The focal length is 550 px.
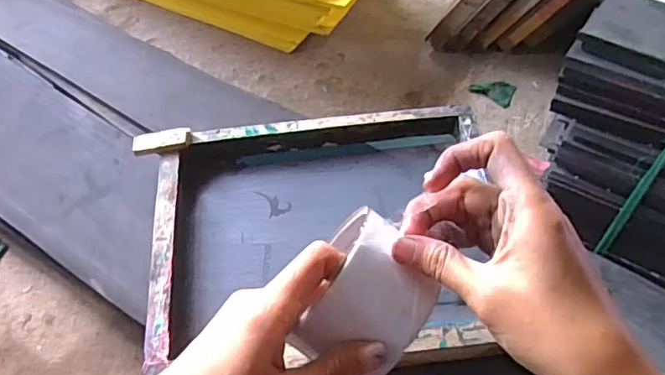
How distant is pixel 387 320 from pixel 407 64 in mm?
957

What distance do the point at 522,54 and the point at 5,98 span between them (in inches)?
40.42

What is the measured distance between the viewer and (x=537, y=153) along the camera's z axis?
1006 mm

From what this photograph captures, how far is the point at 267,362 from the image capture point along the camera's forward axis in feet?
0.78

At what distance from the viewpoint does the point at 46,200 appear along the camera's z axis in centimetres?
84.4

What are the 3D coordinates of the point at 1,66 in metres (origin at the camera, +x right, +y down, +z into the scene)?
(-0.628, -0.229, 1.027)

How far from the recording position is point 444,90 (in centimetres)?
111.4

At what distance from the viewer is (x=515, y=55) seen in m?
1.19

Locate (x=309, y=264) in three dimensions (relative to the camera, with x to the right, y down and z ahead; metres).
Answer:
(-0.011, 0.035, 0.254)

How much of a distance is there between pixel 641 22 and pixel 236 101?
62.1 centimetres

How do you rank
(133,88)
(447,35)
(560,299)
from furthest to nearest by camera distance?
(447,35), (133,88), (560,299)

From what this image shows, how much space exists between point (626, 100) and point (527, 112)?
0.39 meters

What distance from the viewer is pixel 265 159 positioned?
897 millimetres

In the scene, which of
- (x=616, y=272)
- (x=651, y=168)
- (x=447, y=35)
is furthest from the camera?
(x=447, y=35)

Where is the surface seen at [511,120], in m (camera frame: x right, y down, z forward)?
(0.341, -0.128, 1.055)

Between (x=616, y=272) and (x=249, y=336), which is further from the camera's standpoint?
(x=616, y=272)

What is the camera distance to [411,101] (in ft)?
3.57

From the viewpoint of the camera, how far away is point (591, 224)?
778 millimetres

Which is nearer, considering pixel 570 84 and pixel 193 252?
pixel 570 84

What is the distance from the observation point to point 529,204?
9.28 inches

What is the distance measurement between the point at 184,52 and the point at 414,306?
1.03 metres

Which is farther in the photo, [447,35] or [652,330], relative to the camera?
[447,35]

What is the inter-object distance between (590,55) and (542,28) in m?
0.49
